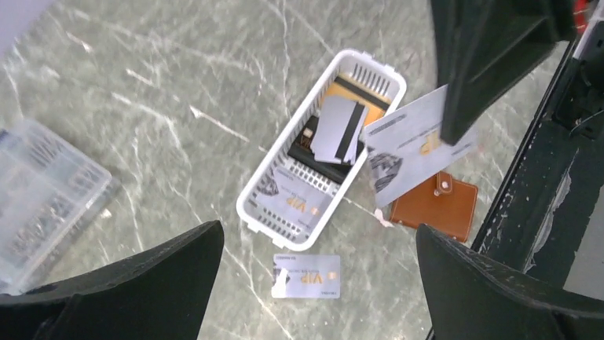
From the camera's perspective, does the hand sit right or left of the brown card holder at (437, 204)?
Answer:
left
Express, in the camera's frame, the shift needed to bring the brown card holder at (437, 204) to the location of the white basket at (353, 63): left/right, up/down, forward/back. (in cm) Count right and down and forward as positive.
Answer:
[-11.1, -19.6, 2.2]
